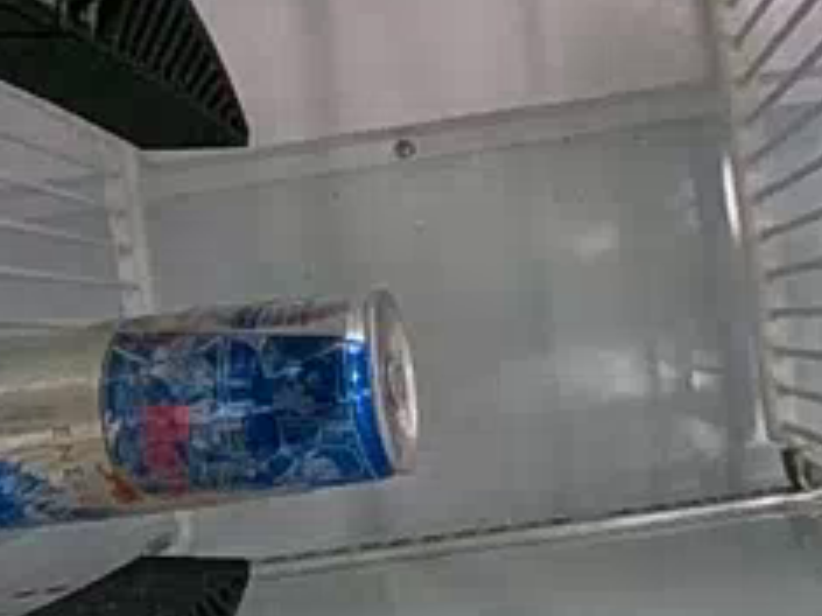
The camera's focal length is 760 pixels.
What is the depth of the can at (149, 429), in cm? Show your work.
Real size ≈ 5.1 cm
Edge pixels: (134, 318), (161, 509)
Size in the image = √((161 - 134)² + (509 - 318)²) = 193 px
Distance from the camera = focal length × real size / size in the image = 760 × 5.1 / 193 = 20.1 cm
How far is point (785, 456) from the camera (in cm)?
33.0
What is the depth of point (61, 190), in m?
0.340
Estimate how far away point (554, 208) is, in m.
0.355
